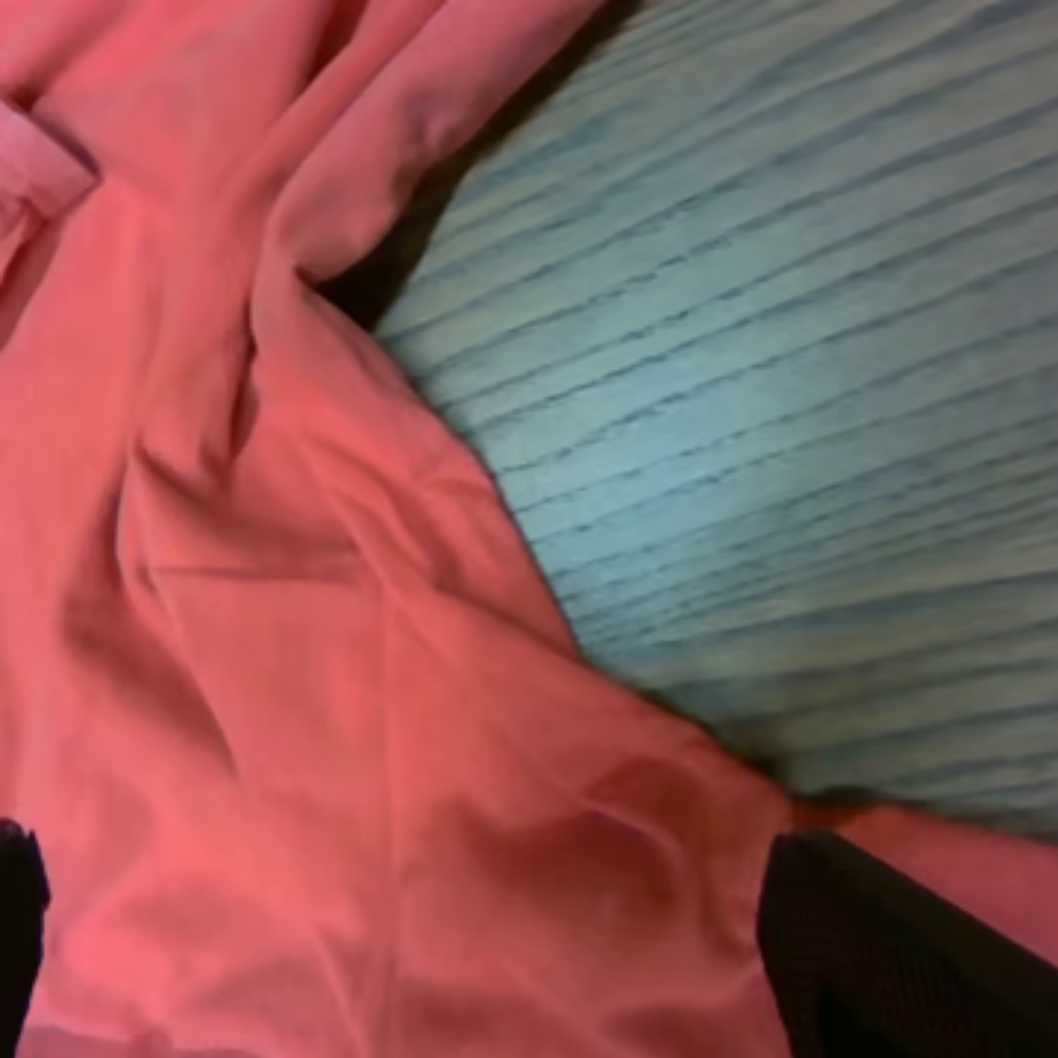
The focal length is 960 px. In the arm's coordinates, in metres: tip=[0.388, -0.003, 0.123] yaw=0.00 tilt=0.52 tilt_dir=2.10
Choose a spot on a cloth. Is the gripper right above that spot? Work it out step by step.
Cloth: pixel (45, 553)
Spot straight below the gripper: (557, 687)
Offset right in the picture ≈ -0.139 m
Offset up in the picture ≈ 0.029 m
Picture right, in the arm's axes = (cos(yaw), sin(yaw)) = (cos(0.00), sin(0.00)) = (1.000, 0.000)
Picture up, in the arm's axes = (-sin(yaw), cos(yaw)) = (0.000, 1.000)
Move = offset right × picture right + offset up × picture up = -0.139 × (1.000, 0.000) + 0.029 × (0.000, 1.000) = (-0.139, 0.029) m
New position = tip + move = (0.388, -0.003) + (-0.139, 0.029) = (0.249, 0.026) m
Distance to move = √((-0.139)² + 0.029²) = 0.142 m
Lined up (within 0.02 m)? 0.142 ≥ 0.02, so no
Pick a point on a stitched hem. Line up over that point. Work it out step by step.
Stitched hem: pixel (7, 142)
Spot straight below the gripper: (557, 687)
Offset right in the picture ≈ -0.145 m
Offset up in the picture ≈ 0.138 m
Picture right, in the arm's axes = (cos(yaw), sin(yaw)) = (cos(0.00), sin(0.00)) = (1.000, 0.000)
Picture up, in the arm's axes = (-sin(yaw), cos(yaw)) = (0.000, 1.000)
Move = offset right × picture right + offset up × picture up = -0.145 × (1.000, 0.000) + 0.138 × (0.000, 1.000) = (-0.145, 0.138) m
New position = tip + move = (0.388, -0.003) + (-0.145, 0.138) = (0.243, 0.135) m
Distance to move = √((-0.145)² + 0.138²) = 0.200 m
Lined up before moving (within 0.02 m)? 0.200 ≥ 0.02, so no
